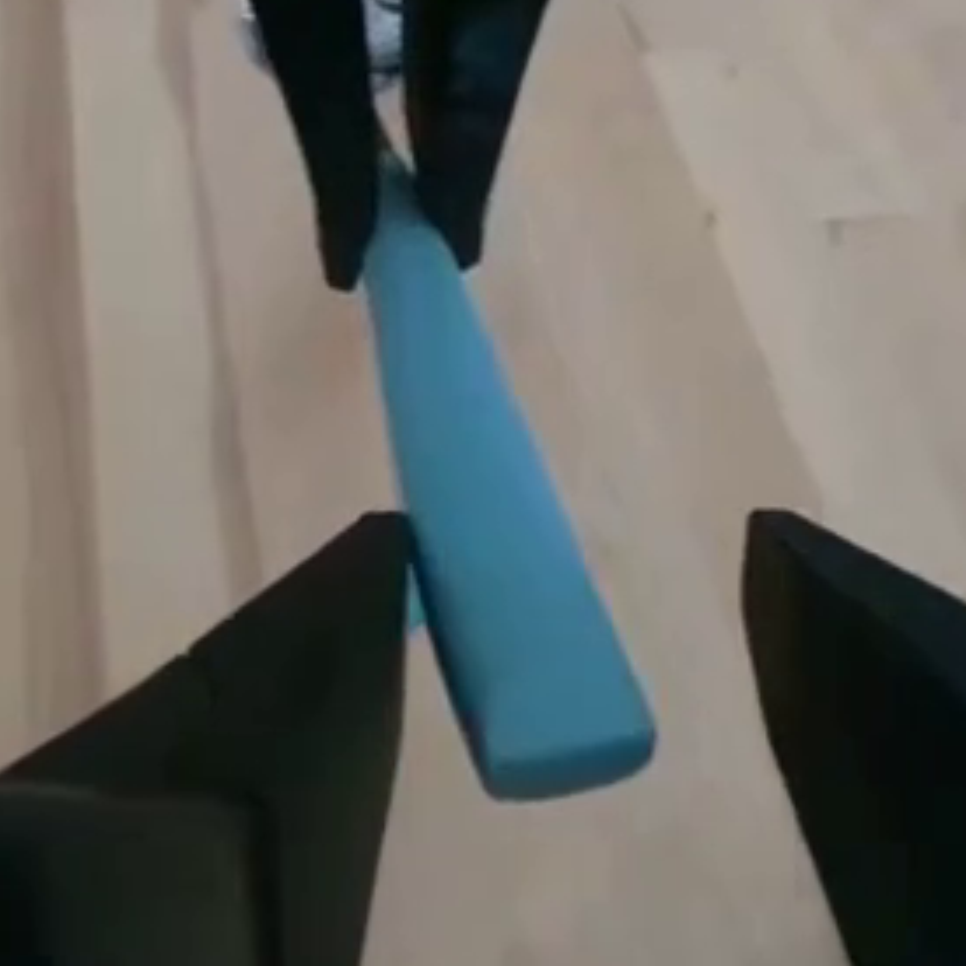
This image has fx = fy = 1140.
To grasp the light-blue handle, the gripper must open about 0.5 inches.
